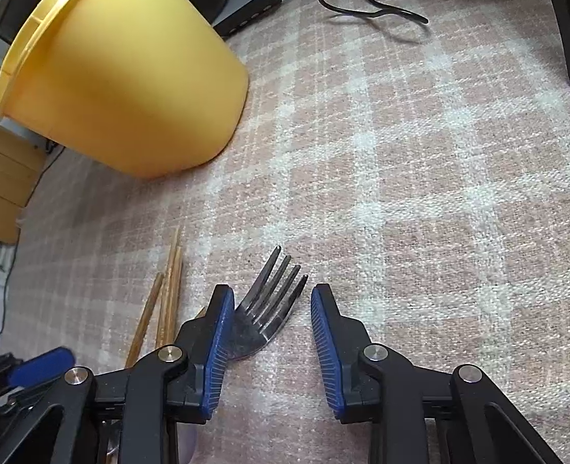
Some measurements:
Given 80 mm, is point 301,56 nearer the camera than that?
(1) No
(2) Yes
(1) No
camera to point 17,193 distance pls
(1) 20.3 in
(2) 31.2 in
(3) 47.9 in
(1) 20.3 in
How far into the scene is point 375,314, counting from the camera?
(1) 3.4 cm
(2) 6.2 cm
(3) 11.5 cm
(3) 11.5 cm
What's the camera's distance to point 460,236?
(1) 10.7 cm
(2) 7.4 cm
(1) 10.7 cm
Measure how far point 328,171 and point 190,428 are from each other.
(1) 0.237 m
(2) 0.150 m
(2) 0.150 m
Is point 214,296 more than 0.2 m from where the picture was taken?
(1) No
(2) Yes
(1) No
